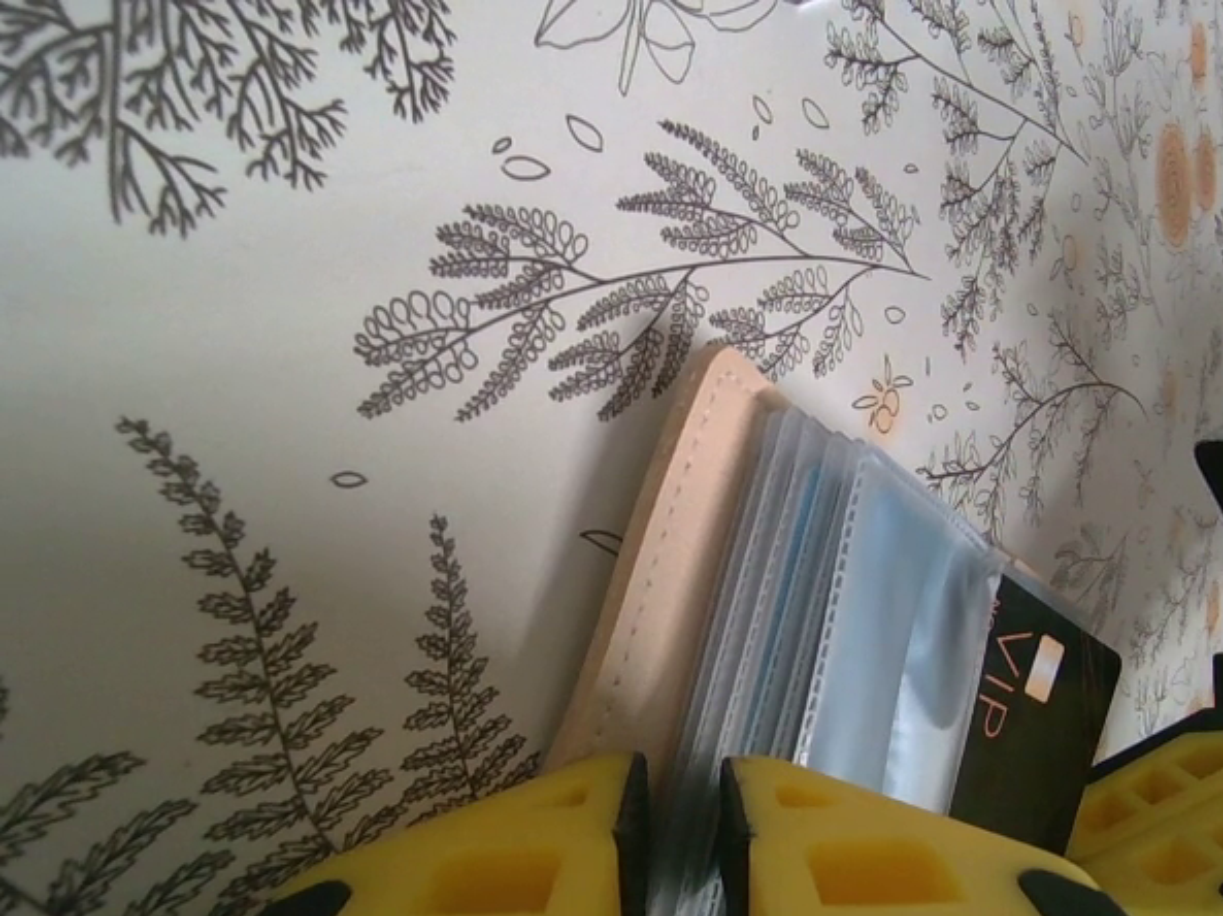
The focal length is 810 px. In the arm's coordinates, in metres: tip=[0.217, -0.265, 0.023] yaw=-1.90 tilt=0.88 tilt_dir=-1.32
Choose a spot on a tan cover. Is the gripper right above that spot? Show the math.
Tan cover: pixel (665, 560)
Spot straight below the gripper: (680, 789)
Offset right in the image ≈ 0.003 m
Offset up in the image ≈ 0.026 m
Image right, in the arm's axes = (cos(yaw), sin(yaw)) = (cos(-1.90), sin(-1.90)) = (-0.323, -0.946)
Image up, in the arm's axes = (-sin(yaw), cos(yaw)) = (0.946, -0.323)
Move = offset right × image right + offset up × image up = 0.003 × (-0.323, -0.946) + 0.026 × (0.946, -0.323) = (0.024, -0.011) m
New position = tip + move = (0.217, -0.265) + (0.024, -0.011) = (0.241, -0.276) m
Length of the move = √(0.024² + (-0.011)²) = 0.026 m
Lined up (within 0.02 m)? 0.026 ≥ 0.02, so no
